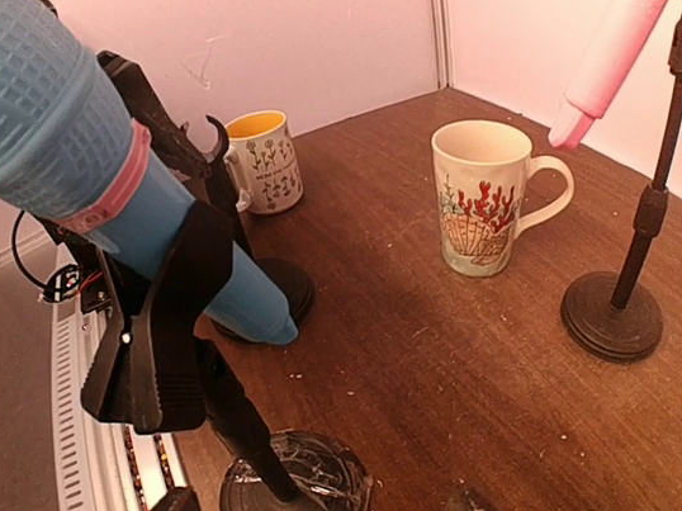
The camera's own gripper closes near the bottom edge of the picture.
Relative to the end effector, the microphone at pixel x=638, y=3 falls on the right.
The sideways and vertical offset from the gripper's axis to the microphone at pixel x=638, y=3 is 0.187 m to the right and 0.168 m up.
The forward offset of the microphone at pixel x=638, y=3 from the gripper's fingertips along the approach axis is 0.153 m.
